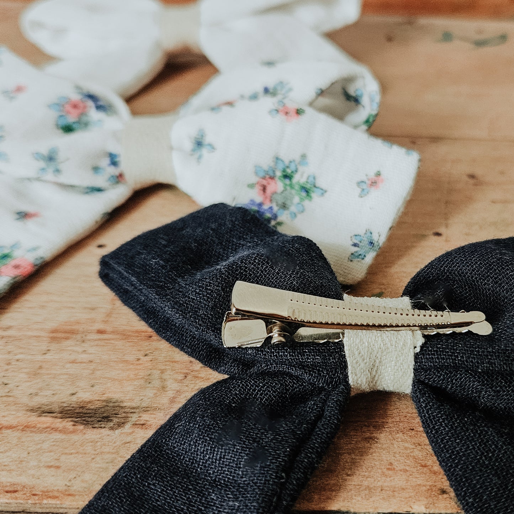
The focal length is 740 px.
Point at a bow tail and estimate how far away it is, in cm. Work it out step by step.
Pixel: (231, 449)
Endpoints: (83, 512), (348, 395)
Apparent span = √((348 - 83)² + (512 - 395)²) = 290 px
Real span ≈ 4.8 cm
Distance = focal length × real span / apparent span = 740 × 4.8 / 290 = 12.2 cm
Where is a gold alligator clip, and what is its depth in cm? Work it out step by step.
Pixel: (326, 317)
Endpoints: (226, 315), (488, 324)
Apparent span = √((488 - 226)² + (324 - 315)²) = 262 px
Real span ≈ 4.5 cm
Distance = focal length × real span / apparent span = 740 × 4.5 / 262 = 12.7 cm
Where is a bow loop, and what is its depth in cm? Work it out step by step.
Pixel: (213, 276)
Endpoints: (112, 288), (326, 261)
Apparent span = √((326 - 112)² + (288 - 261)²) = 216 px
Real span ≈ 4.1 cm
Distance = focal length × real span / apparent span = 740 × 4.1 / 216 = 14.0 cm
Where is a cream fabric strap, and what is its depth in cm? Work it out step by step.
Pixel: (382, 354)
Endpoints: (377, 390), (386, 298)
Apparent span = √((386 - 377)² + (390 - 298)²) = 92 px
Real span ≈ 1.6 cm
Distance = focal length × real span / apparent span = 740 × 1.6 / 92 = 12.9 cm
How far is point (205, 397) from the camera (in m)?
0.130
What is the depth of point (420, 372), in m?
0.129
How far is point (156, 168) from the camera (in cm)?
17.5
